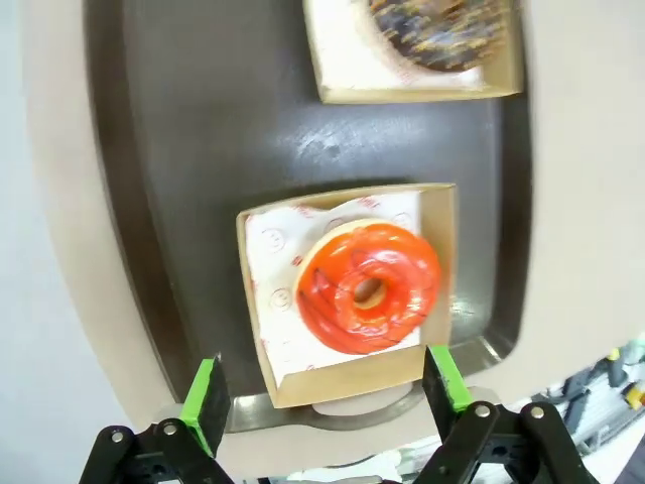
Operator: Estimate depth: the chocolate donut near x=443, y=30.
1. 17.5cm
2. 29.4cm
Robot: 1. 17.5cm
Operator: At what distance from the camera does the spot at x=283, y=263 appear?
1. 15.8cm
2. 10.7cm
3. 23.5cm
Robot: 3. 23.5cm
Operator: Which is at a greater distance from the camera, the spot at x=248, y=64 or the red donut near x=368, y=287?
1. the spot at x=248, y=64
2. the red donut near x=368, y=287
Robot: 2. the red donut near x=368, y=287
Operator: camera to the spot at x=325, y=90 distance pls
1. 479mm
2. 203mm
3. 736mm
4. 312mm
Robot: 2. 203mm
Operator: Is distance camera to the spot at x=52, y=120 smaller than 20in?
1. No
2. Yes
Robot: 2. Yes
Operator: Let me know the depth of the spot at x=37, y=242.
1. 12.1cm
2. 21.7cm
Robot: 2. 21.7cm
